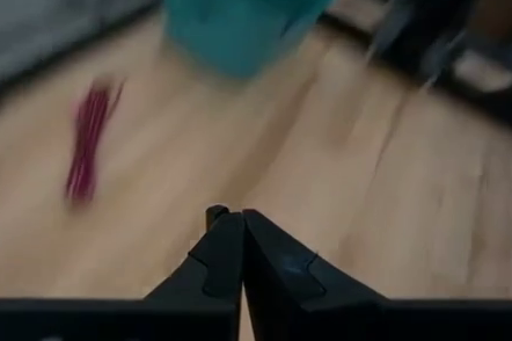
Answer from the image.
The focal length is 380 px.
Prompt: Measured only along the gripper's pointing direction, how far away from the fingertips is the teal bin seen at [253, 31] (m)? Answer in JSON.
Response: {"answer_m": 0.366}

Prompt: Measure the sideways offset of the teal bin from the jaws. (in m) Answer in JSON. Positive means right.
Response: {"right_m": 0.037}

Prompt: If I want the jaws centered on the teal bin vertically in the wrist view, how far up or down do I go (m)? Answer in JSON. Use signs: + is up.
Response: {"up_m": 0.052}

